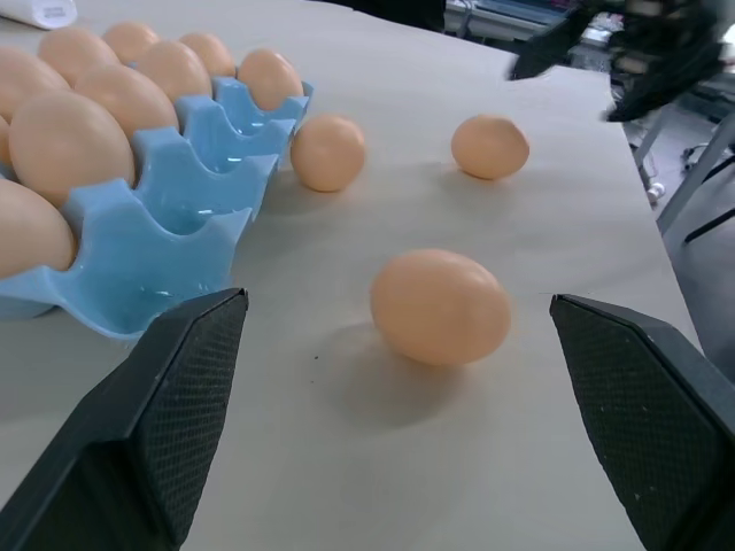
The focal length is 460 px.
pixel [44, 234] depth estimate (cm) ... 12.9
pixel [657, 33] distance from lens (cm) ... 26.6
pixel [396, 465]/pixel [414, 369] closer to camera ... pixel [396, 465]
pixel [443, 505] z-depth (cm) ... 12.0
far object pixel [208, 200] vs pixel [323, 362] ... pixel [208, 200]
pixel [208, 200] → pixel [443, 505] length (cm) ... 14.0
